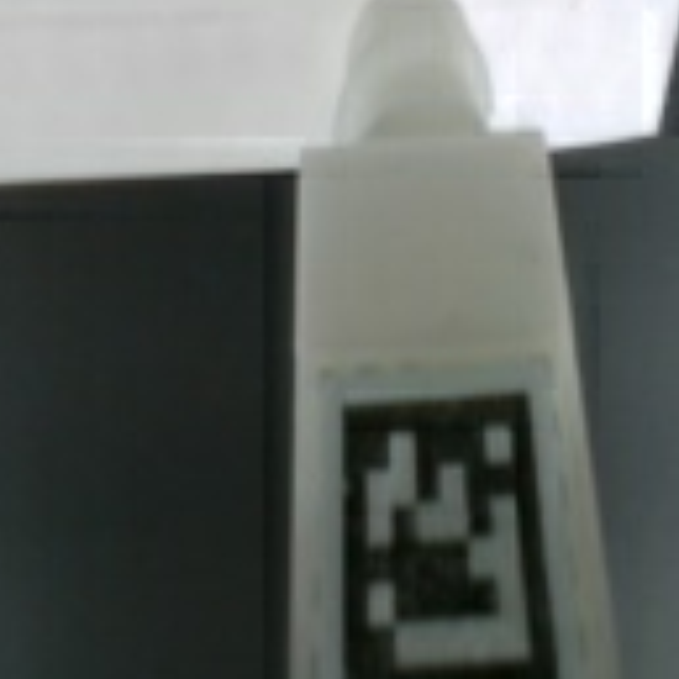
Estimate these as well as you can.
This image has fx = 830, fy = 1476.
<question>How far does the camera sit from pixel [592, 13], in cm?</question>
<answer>15.2 cm from the camera.</answer>
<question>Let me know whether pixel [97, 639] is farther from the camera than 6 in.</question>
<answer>yes</answer>
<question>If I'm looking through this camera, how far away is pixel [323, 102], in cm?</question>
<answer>Maybe 15.8 cm.</answer>
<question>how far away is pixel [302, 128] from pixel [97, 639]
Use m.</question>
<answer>0.157 m or so.</answer>
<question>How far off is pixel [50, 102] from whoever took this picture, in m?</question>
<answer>Its depth is about 0.157 m.</answer>
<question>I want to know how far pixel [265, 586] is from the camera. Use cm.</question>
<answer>Depth: 26.9 cm.</answer>
